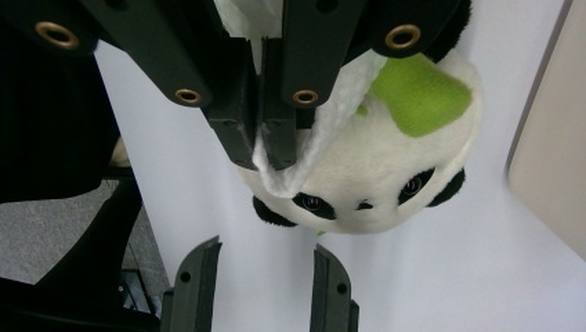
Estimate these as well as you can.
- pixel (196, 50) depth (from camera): 6.1 cm
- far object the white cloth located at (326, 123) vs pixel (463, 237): pixel (463, 237)
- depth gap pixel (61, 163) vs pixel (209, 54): 25.7 cm
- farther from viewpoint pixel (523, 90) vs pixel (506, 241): pixel (506, 241)
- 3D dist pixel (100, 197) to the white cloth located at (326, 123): 117.7 cm
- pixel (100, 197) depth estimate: 103.9 cm
